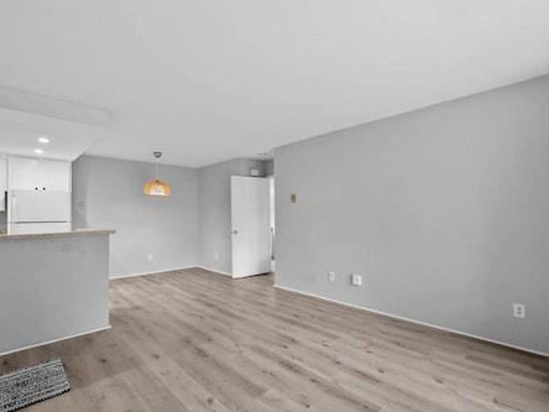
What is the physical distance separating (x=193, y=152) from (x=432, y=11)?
15.2 ft

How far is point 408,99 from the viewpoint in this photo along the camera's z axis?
3268 millimetres

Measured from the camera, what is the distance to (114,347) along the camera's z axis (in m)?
2.87

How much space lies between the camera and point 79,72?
102 inches

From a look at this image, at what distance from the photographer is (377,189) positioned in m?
3.88

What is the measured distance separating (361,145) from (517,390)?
9.72ft

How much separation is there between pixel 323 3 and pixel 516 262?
2.81 m

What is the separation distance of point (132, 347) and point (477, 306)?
3.48 meters

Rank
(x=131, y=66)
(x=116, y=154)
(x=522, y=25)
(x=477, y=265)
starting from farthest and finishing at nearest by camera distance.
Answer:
(x=116, y=154) > (x=477, y=265) > (x=131, y=66) > (x=522, y=25)

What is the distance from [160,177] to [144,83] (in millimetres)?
4207

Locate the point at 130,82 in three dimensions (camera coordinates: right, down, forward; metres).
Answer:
(-1.32, -1.12, 2.79)

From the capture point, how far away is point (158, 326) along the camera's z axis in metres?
3.40

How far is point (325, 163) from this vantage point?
4501mm

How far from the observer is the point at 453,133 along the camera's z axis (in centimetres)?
326

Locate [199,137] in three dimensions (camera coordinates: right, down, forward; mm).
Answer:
(-1172, -1044, 4717)

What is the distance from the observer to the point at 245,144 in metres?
5.12

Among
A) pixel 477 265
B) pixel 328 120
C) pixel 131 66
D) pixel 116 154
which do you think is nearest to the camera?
pixel 131 66

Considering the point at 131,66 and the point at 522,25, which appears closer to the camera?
the point at 522,25

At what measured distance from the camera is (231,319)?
360 cm

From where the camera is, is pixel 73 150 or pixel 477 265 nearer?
pixel 477 265

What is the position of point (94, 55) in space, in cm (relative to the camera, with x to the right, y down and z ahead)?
(-138, -115, 234)

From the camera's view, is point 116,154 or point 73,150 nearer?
point 73,150

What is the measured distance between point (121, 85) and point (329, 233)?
10.3 feet
